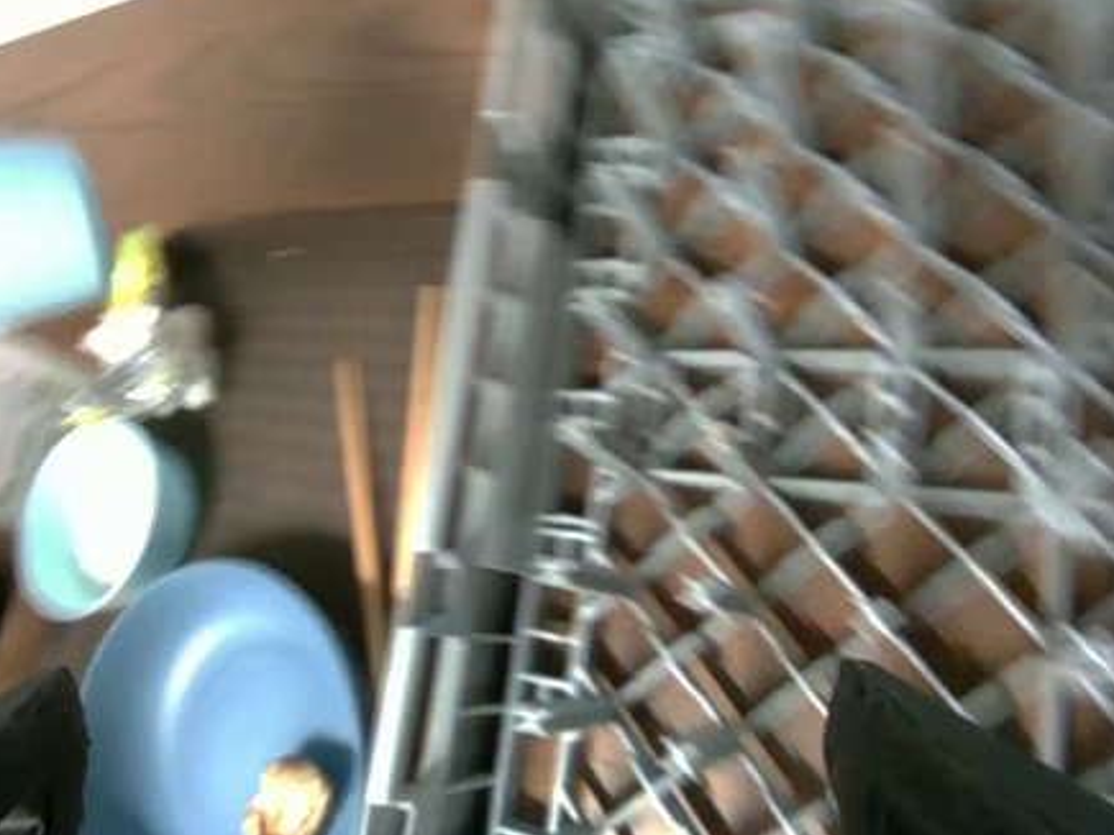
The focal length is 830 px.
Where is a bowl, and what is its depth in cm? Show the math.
Pixel: (108, 510)
Edges: (24, 596), (169, 451)
Apparent span = √((169 − 24)² + (596 − 451)²) = 205 px
True span ≈ 13.0 cm
Depth = focal length × true span / apparent span = 830 × 13.0 / 205 = 52.6 cm
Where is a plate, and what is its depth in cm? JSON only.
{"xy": [218, 682], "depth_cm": 47.2}
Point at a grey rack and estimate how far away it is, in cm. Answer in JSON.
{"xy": [861, 395], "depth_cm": 33.7}
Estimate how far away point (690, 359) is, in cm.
37.5
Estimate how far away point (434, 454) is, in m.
0.33
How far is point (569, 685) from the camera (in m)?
0.37
